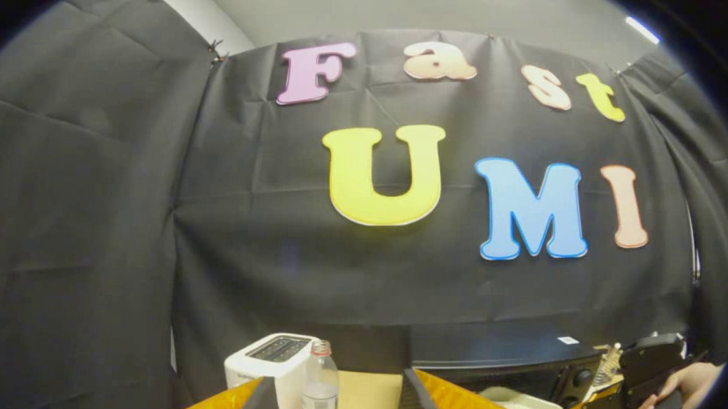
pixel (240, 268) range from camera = 74.8 centimeters
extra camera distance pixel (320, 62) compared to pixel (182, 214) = 22.5 centimeters
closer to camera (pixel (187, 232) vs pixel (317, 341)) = pixel (317, 341)
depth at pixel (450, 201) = 76.1 centimeters
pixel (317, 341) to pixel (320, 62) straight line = 112.7 centimeters
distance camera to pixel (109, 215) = 51.6 centimeters
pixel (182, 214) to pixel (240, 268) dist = 30.8 centimeters
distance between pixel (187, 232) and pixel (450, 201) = 81.2 centimeters
